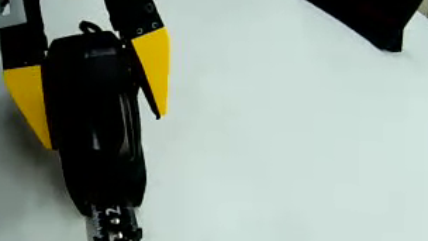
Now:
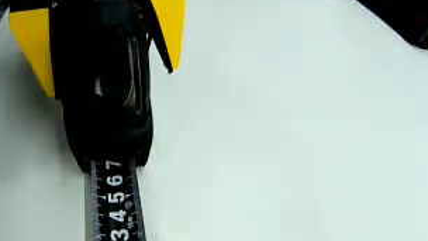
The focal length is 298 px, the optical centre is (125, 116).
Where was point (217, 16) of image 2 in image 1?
[192, 43]
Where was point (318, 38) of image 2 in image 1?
[291, 55]
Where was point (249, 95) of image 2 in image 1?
[231, 121]
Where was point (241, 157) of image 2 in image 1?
[229, 182]
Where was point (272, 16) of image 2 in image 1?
[245, 37]
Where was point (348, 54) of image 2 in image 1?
[321, 68]
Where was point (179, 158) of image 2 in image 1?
[172, 190]
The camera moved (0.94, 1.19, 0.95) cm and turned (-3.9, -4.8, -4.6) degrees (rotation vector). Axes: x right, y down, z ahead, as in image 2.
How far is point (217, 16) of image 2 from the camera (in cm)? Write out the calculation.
In image 1: (192, 43)
Lens distortion: too large to triangulate
Depth by eye ≈ 30.2 cm
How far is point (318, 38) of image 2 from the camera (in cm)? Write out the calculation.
In image 1: (291, 55)
Lens distortion: too large to triangulate
Depth by eye ≈ 26.5 cm
